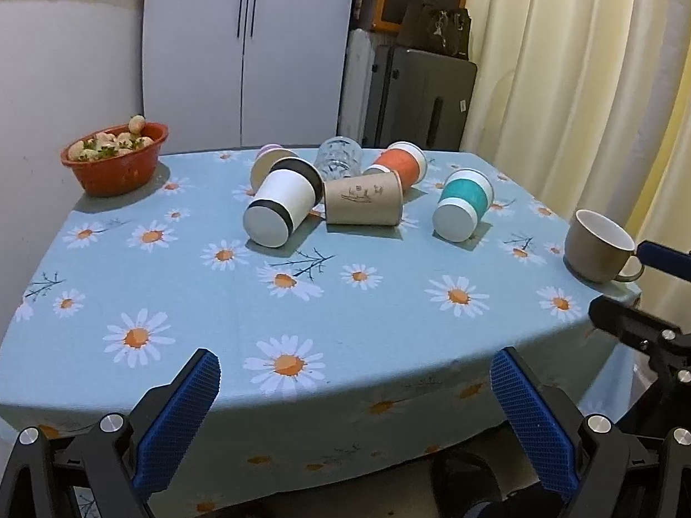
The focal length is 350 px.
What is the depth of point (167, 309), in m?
0.272
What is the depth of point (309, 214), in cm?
43.6
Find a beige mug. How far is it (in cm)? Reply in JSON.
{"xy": [598, 247], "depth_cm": 35.6}
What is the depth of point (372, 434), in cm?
30.7
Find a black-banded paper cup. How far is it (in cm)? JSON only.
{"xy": [289, 189], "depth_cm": 36.0}
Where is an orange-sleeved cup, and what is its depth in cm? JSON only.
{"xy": [403, 156], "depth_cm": 48.2}
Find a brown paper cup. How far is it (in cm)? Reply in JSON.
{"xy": [369, 199], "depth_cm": 39.0}
